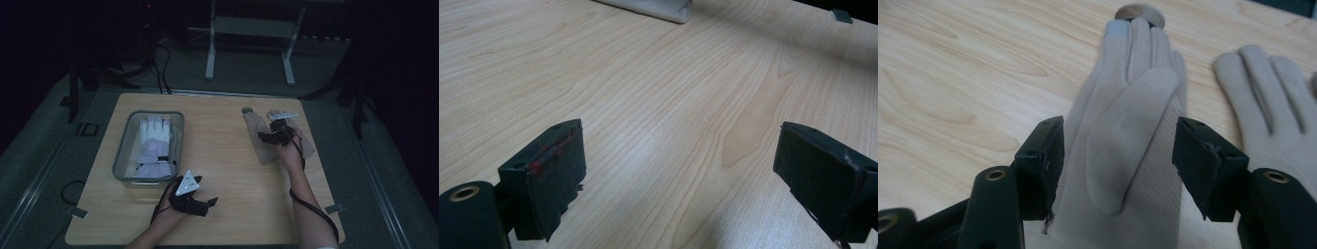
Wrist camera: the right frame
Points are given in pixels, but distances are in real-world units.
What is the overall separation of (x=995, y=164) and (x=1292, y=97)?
0.706 ft

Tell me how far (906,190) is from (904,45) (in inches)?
5.37

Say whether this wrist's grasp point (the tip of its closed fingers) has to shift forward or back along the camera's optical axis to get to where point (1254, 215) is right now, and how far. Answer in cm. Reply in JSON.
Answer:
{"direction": "back", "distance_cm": 5.2}

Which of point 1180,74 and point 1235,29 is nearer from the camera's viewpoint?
point 1180,74

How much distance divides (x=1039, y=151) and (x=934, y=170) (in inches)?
4.78

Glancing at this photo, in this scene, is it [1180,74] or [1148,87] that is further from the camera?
[1180,74]

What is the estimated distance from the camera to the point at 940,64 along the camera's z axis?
7.58 inches

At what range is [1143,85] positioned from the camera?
168 millimetres

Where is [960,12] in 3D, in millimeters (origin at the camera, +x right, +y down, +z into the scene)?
(-138, -113, 224)

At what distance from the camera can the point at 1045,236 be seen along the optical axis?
115mm

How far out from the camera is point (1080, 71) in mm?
191

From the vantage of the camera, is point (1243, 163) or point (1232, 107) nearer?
point (1243, 163)

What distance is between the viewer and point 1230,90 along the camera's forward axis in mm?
174

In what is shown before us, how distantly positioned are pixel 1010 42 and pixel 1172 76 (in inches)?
5.76

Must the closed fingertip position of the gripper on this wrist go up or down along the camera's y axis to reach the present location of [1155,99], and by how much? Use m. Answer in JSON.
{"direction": "up", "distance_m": 0.025}

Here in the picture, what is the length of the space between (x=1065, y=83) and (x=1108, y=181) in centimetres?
9.1

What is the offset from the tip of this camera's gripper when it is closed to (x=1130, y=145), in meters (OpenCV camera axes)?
(0.012, 0.007, 0.033)

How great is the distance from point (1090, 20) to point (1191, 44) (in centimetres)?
10.1

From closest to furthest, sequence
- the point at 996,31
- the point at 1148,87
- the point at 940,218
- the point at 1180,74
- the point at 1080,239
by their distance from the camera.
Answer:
the point at 940,218 → the point at 1080,239 → the point at 1148,87 → the point at 1180,74 → the point at 996,31

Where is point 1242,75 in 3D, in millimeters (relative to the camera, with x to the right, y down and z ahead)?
(115, -39, 177)

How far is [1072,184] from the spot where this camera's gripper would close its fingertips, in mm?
43

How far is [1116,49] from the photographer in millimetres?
184

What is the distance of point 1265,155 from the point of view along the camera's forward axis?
0.469 feet

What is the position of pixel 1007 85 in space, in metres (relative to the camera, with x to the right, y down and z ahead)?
(-0.073, -0.031, 0.183)

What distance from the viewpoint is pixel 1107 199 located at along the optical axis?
12.6cm

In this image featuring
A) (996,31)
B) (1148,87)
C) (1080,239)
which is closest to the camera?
(1080,239)

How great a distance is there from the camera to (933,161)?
0.500 feet
